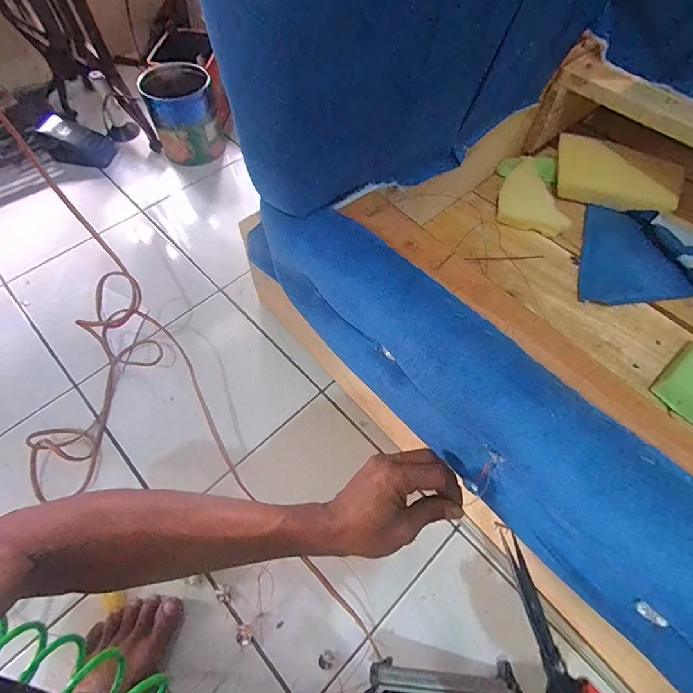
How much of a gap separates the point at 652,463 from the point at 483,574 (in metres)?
0.348

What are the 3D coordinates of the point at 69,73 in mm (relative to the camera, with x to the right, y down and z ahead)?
(-621, -612, 868)

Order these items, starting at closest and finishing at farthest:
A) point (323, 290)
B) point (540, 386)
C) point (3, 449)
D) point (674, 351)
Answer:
1. point (540, 386)
2. point (323, 290)
3. point (674, 351)
4. point (3, 449)

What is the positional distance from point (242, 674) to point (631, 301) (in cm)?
70.0

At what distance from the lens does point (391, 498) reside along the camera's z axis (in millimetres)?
341

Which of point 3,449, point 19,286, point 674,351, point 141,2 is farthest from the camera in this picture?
point 141,2

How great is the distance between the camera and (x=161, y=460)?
2.035 ft

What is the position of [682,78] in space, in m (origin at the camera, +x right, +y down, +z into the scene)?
(0.411, -0.329, 0.477)

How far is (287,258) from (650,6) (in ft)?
1.622

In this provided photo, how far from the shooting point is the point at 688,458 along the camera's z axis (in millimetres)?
285

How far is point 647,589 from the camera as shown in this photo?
304mm

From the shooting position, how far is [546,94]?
555 mm

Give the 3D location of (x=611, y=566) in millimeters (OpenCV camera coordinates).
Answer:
(214, 177, 316)

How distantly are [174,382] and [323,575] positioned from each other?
1.272 ft

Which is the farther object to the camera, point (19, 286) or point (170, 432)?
point (19, 286)

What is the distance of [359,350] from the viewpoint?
434 mm

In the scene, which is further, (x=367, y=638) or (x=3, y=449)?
(x=3, y=449)

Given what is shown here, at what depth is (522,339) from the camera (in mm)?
329

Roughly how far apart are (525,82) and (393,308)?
1.102 ft

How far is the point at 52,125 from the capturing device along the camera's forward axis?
34.38 inches

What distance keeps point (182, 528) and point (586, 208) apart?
68.0 centimetres

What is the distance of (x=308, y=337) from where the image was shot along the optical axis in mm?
709

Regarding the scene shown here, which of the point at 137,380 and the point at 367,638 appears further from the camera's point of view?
the point at 137,380
